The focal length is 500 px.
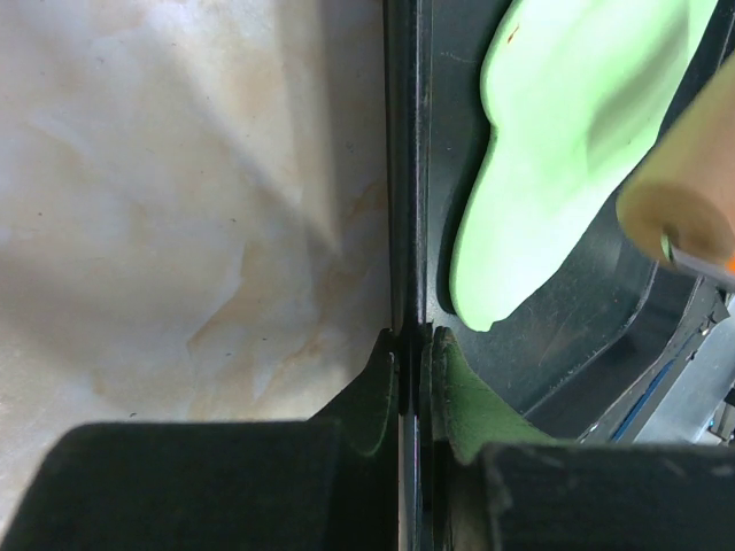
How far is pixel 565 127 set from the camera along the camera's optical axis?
16.1 cm

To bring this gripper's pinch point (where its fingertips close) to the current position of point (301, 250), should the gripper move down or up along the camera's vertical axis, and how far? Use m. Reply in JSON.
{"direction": "up", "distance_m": 0.025}

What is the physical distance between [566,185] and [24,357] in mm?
164

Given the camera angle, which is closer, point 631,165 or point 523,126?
point 523,126

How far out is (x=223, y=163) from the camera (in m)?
0.103

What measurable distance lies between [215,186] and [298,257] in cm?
2.8

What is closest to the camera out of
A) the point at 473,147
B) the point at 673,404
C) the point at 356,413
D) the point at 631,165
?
the point at 356,413

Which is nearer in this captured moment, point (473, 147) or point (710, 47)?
point (473, 147)

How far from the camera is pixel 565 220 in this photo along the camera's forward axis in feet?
0.610

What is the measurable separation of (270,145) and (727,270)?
0.144m

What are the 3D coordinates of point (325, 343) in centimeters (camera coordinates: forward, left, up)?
(14.3, 1.1, -1.9)

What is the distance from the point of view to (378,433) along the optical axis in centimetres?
7.6

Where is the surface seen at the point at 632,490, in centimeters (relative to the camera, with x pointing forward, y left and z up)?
(3.0, -1.7, -1.4)

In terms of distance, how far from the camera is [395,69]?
112 millimetres

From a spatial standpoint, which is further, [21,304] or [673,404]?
[673,404]

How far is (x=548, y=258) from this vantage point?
0.190m

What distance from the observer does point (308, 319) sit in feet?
0.444

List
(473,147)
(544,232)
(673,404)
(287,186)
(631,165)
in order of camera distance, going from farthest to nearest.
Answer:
(673,404) → (631,165) → (544,232) → (473,147) → (287,186)

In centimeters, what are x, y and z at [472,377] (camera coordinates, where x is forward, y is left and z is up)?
(10.8, -2.3, -2.2)

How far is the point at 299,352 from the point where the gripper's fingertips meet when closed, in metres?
0.036

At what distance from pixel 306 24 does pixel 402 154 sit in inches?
1.34

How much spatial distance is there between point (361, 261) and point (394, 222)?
1.5 centimetres

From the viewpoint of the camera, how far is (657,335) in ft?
1.001

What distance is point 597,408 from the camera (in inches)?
10.46

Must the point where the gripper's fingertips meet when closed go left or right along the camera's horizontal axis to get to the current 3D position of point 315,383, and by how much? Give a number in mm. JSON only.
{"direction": "left", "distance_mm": 31}

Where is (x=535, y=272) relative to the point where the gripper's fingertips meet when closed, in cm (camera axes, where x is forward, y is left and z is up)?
(4.0, -5.0, 2.0)

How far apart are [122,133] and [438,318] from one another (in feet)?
0.361
